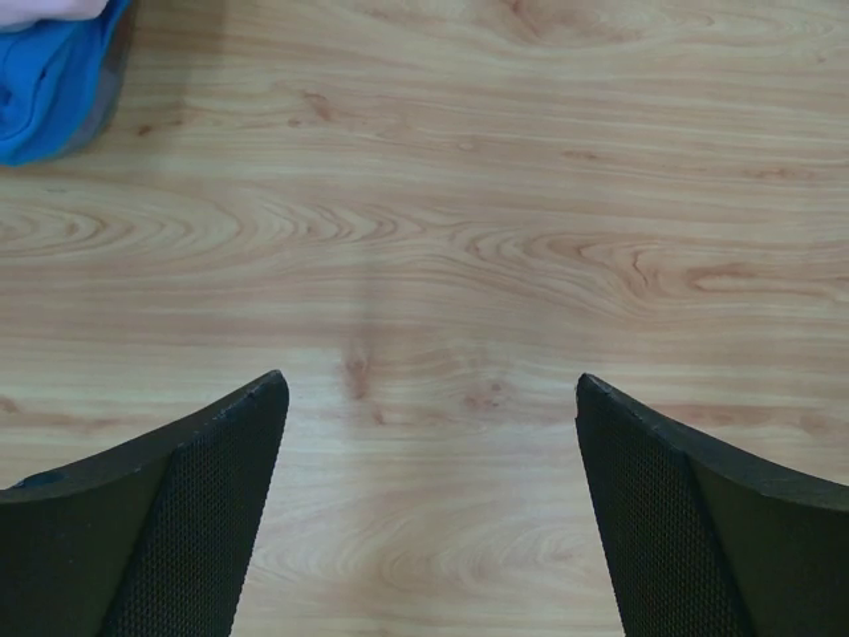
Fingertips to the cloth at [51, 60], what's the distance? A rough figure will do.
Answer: approx. 229 mm
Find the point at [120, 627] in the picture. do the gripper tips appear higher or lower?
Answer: higher
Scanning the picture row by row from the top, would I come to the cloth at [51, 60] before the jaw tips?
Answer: yes
